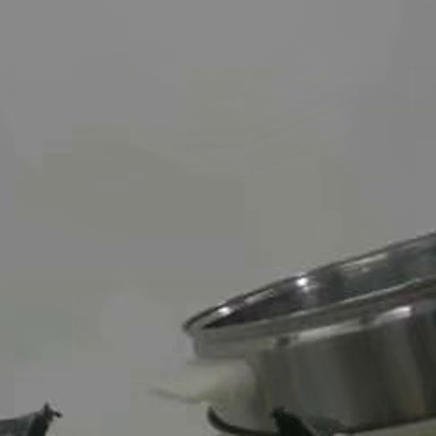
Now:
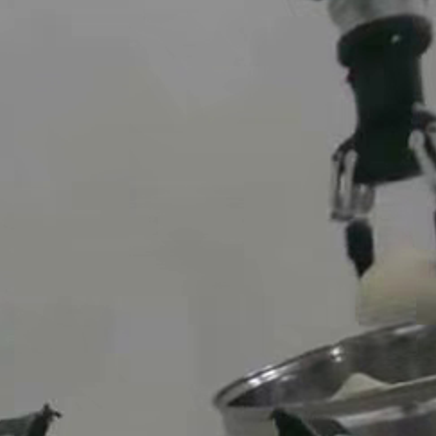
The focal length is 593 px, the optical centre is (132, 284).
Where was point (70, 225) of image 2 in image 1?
[41, 163]
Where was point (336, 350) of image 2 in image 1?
[303, 281]
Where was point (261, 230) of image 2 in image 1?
[231, 167]
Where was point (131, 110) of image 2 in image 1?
[100, 45]
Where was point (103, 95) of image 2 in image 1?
[71, 30]
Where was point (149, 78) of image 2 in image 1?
[118, 11]
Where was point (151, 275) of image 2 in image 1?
[123, 213]
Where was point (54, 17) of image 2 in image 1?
out of view
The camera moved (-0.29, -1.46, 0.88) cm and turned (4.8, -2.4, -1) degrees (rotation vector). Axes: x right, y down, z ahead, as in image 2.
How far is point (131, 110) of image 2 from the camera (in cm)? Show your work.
Same point in image 1: (100, 45)
Lens distortion: small
Corrected for the turn = (100, 45) rotated by (-4.8, 2.4, 1) degrees = (129, 101)
Parallax in y = 101 - 110 = -9 px, too small to triangulate
Estimated depth ≈ 74.0 cm
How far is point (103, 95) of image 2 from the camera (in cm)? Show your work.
Same point in image 1: (71, 30)
Lens distortion: small
Corrected for the turn = (71, 30) rotated by (-4.8, 2.4, 1) degrees = (101, 87)
Parallax in y = 87 - 95 = -8 px, too small to triangulate
Estimated depth ≈ 73.4 cm
